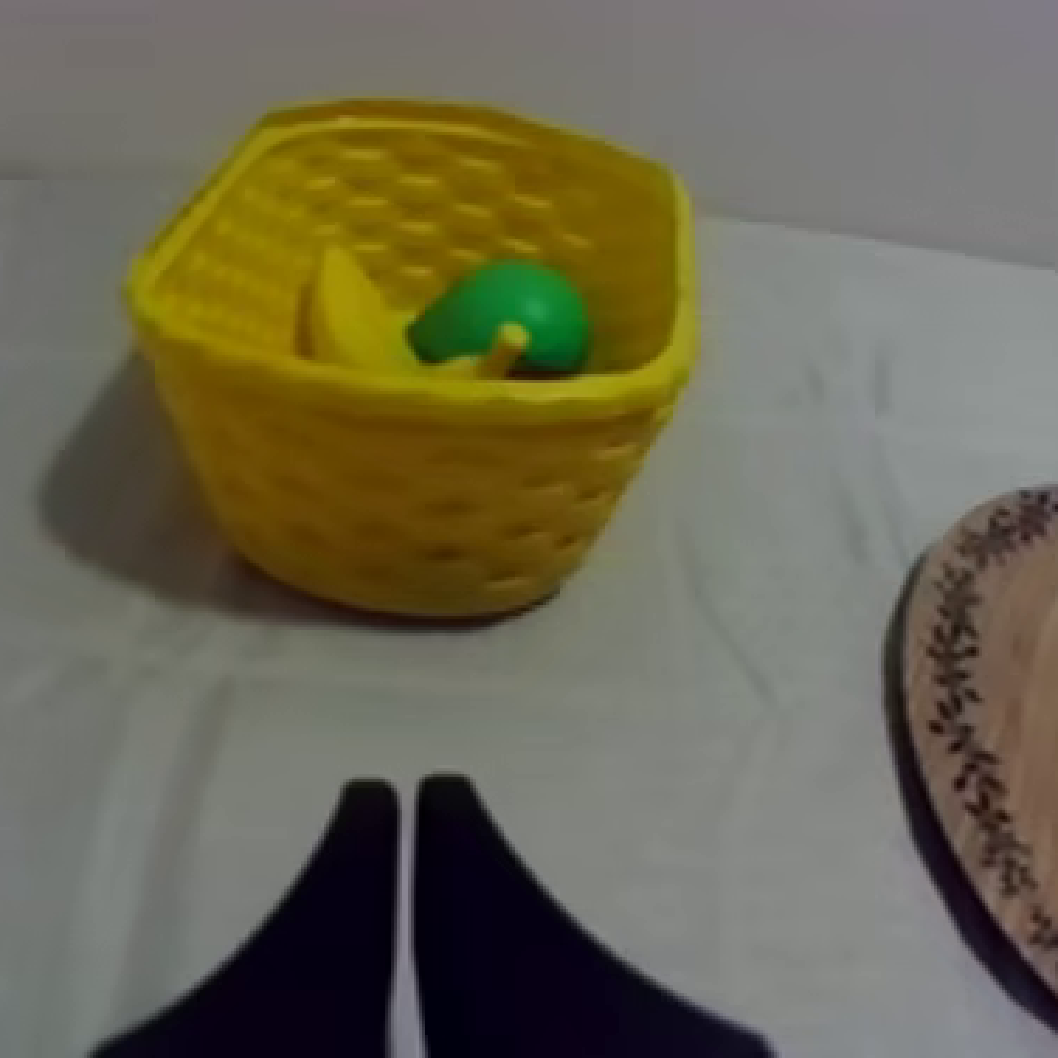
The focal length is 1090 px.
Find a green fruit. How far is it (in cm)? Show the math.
Location: (513, 291)
Endpoints: (431, 306), (585, 322)
Apparent span = √((585 − 431)² + (322 − 306)²) = 155 px
Actual span ≈ 6.5 cm
Depth = focal length × actual span / apparent span = 1090 × 6.5 / 155 = 45.7 cm
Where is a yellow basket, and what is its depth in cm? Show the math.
Location: (409, 491)
Endpoints: (150, 358), (693, 358)
Apparent span = 693 − 150 = 543 px
Actual span ≈ 16.7 cm
Depth = focal length × actual span / apparent span = 1090 × 16.7 / 543 = 33.5 cm
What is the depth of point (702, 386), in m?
0.505
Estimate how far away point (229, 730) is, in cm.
35.5
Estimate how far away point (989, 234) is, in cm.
61.6
